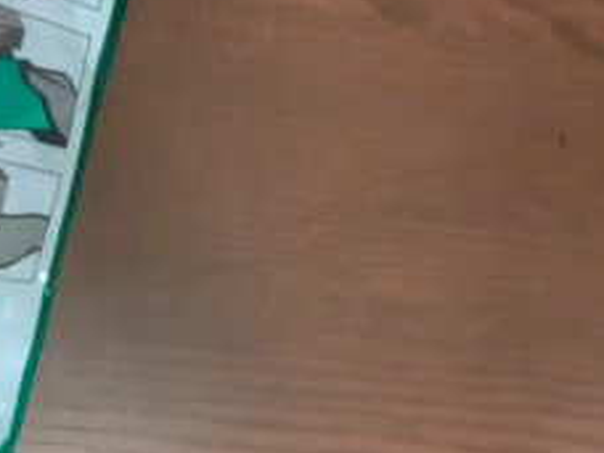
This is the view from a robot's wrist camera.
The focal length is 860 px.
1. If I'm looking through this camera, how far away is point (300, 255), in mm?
340 millimetres
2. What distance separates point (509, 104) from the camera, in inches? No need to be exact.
14 inches
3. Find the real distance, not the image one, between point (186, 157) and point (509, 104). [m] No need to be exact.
0.14 metres
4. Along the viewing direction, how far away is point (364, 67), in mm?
338 millimetres
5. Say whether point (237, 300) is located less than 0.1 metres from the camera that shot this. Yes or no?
no
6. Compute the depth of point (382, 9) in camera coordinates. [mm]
337 millimetres
